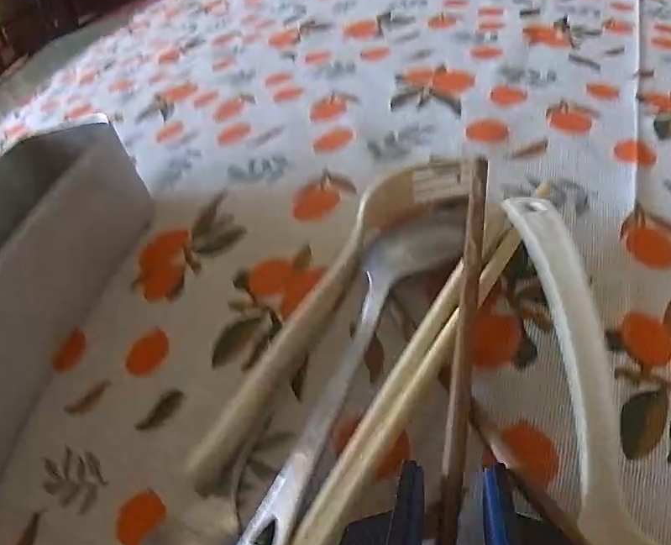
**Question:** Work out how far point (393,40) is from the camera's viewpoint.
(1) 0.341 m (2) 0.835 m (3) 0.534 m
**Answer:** 1

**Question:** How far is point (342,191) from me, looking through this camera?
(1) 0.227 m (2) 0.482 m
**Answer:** 1

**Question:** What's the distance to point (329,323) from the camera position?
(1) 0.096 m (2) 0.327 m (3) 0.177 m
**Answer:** 3

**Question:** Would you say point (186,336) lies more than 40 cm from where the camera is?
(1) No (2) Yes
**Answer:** 1

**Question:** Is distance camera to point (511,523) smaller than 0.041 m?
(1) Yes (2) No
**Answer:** 2

